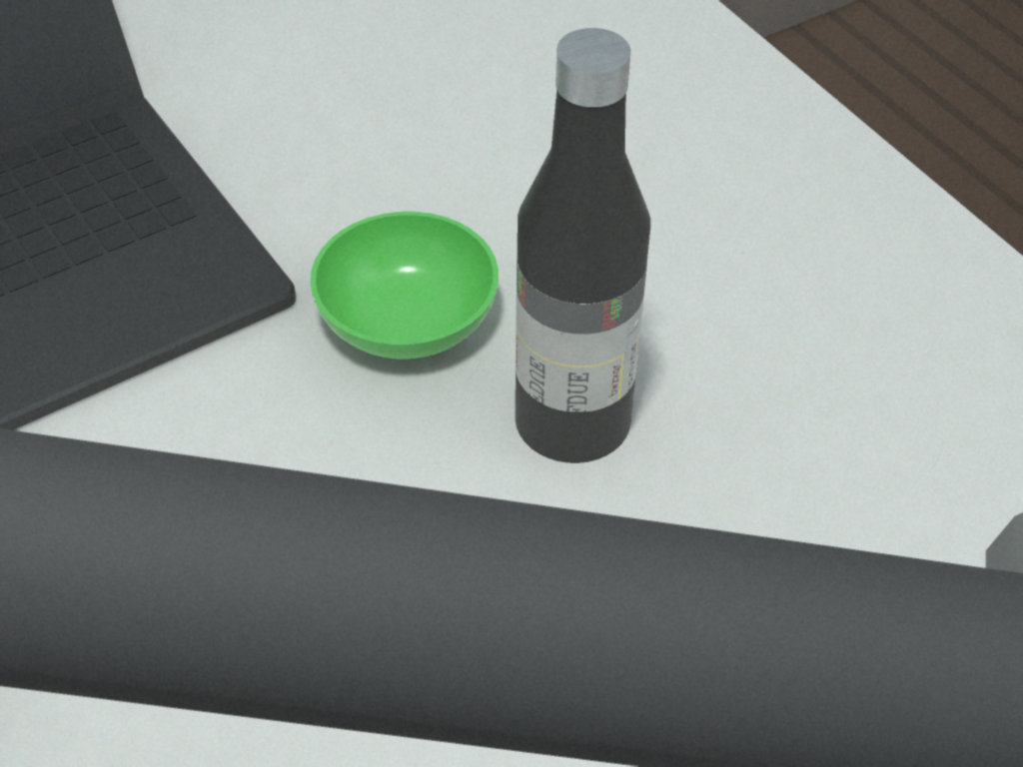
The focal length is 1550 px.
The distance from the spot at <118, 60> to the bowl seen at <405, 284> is 24.1 cm.
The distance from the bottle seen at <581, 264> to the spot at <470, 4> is 41.7 cm.
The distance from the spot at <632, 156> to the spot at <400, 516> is 63.1 cm.
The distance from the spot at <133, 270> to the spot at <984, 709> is 61.6 cm.
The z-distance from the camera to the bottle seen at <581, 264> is 67.6 cm.
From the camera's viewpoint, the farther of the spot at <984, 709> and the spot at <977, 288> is the spot at <977, 288>.
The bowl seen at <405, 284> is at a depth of 85.8 cm.
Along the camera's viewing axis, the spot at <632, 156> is 93.6 cm out.
